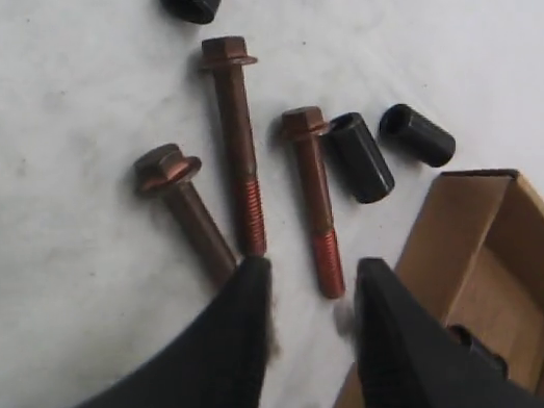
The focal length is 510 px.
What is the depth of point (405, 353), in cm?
7.9
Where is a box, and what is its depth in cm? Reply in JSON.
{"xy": [489, 262], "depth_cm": 25.6}
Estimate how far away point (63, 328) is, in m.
0.13
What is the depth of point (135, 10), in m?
0.15
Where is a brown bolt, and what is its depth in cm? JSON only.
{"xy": [163, 171], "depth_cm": 13.7}
